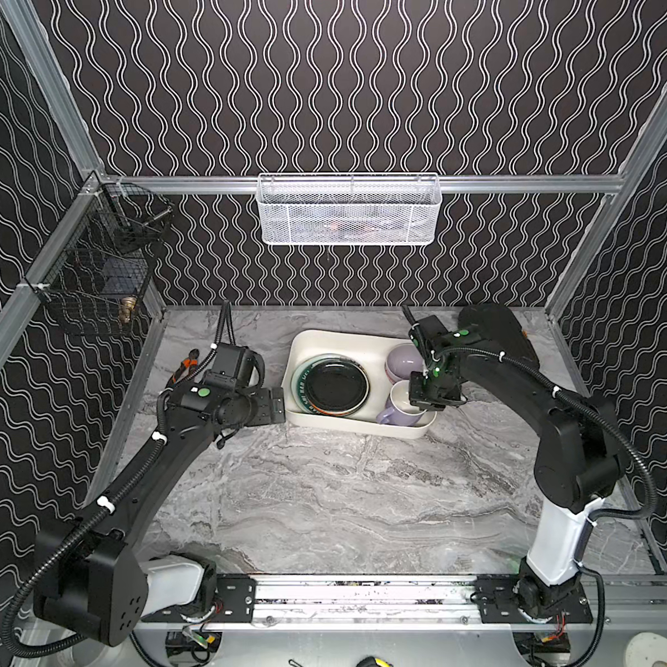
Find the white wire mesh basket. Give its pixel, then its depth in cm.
(399, 213), 96.3 cm
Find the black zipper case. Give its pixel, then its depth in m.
(504, 324), 1.110 m
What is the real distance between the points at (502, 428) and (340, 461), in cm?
39.5
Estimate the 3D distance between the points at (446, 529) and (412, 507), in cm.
7.7
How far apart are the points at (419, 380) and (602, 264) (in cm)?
62.6
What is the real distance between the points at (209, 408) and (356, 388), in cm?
48.8
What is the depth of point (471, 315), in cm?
114.5
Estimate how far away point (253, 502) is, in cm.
87.8
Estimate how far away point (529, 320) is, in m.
1.21
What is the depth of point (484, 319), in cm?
111.8
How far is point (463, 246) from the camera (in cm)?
110.6
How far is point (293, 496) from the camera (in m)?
0.88
